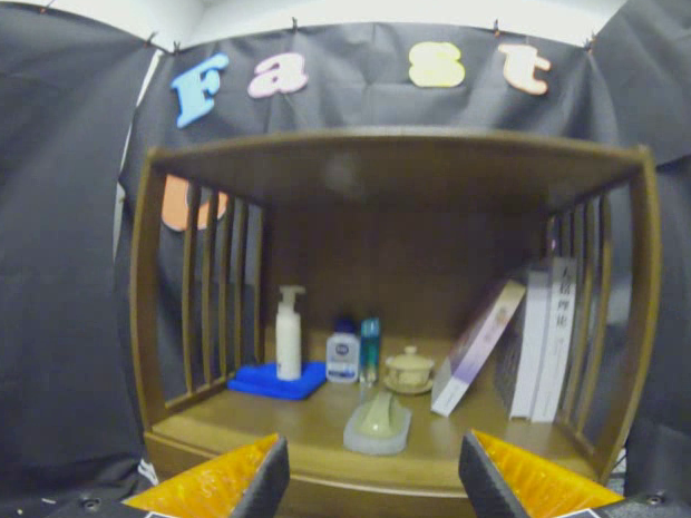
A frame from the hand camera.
1. In this picture, how far from the camera is the blue cloth near (269, 383)?
Approximately 0.544 metres
2. what's the real distance the lidded cup near (411, 369) to the white pump bottle near (288, 332)
Approximately 0.224 metres
3. Can you tell me whether the brown wooden cabinet near (389, 169) or the white pump bottle near (288, 332) is closer to the camera?
The brown wooden cabinet
4. Depth of the countertop near (305, 433) from the viewer?
Approximately 0.406 metres
5. How much is the distance from the countertop near (305, 433) to point (311, 508)?
Approximately 0.125 metres
6. Point (509, 402) to the brown wooden cabinet near (389, 169), how far?
Approximately 0.419 metres
7. How far is point (219, 297) beyond point (574, 502) as seen from the camera?
Approximately 0.534 metres
